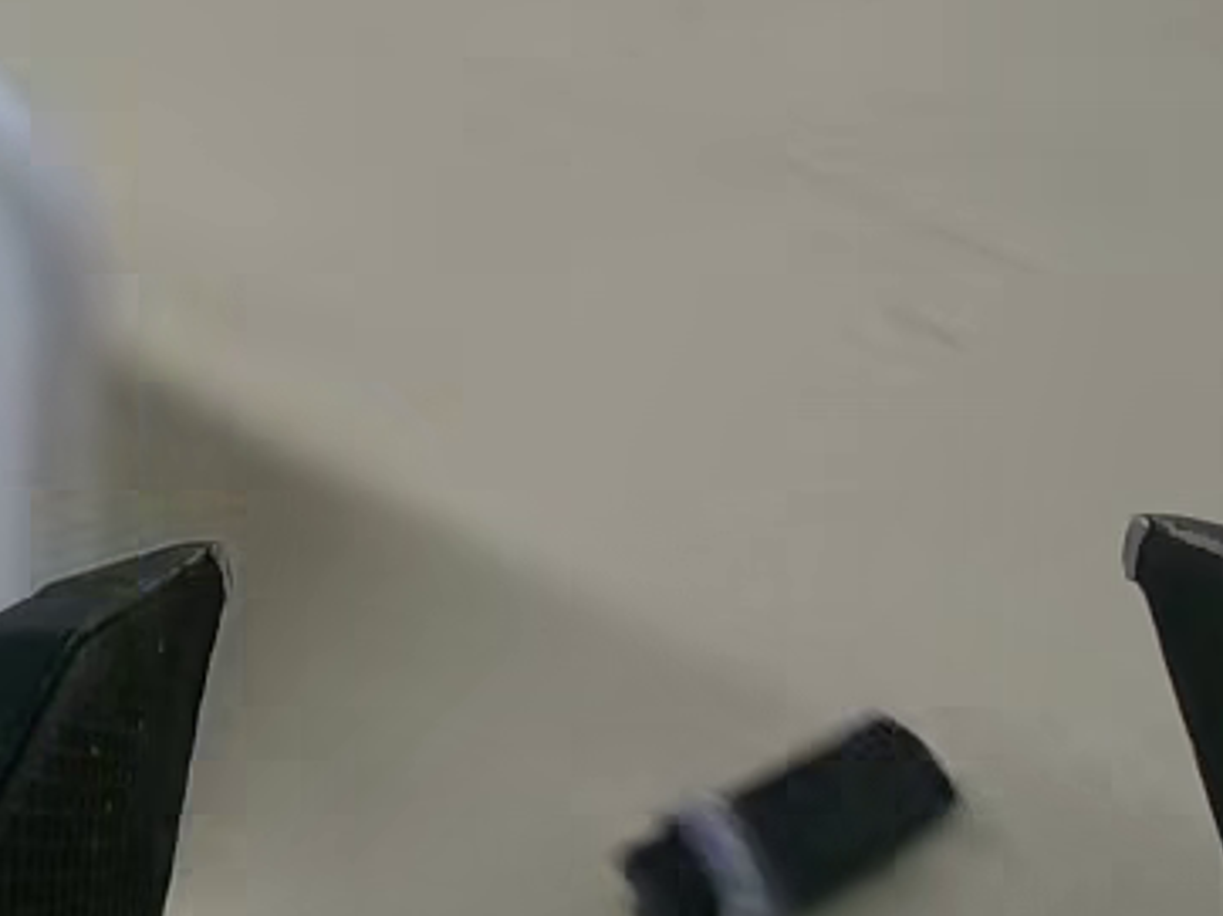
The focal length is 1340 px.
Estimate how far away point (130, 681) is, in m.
0.082
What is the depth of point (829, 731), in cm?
17.6
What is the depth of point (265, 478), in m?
0.200
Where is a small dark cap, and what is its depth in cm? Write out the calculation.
Location: (788, 833)
Opposite edges: (743, 785), (826, 901)
Size in the image = √((826 − 743)² + (901 − 785)²) = 143 px
Actual size ≈ 1.6 cm
Distance = focal length × actual size ÷ size in the image = 1340 × 1.6 ÷ 143 = 15.0 cm
